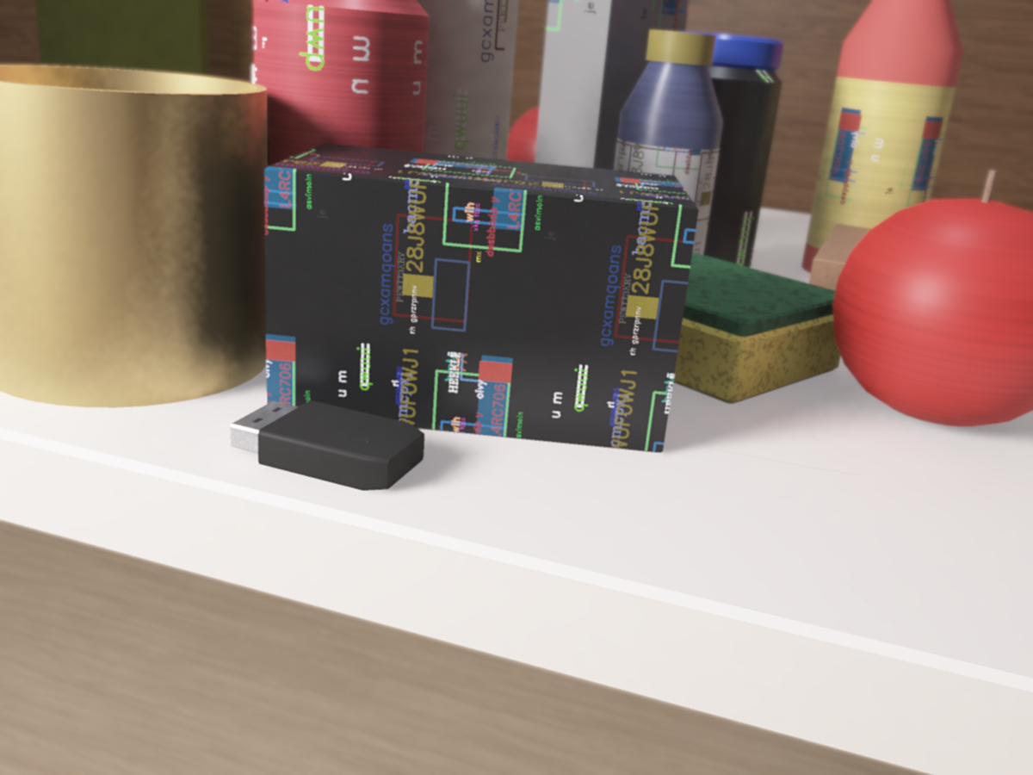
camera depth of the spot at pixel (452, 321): 27.7 centimetres
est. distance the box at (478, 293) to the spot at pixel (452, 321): 1.1 centimetres
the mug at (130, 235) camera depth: 27.1 centimetres
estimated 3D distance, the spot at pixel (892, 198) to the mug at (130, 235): 39.4 centimetres
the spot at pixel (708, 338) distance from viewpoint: 33.2 centimetres
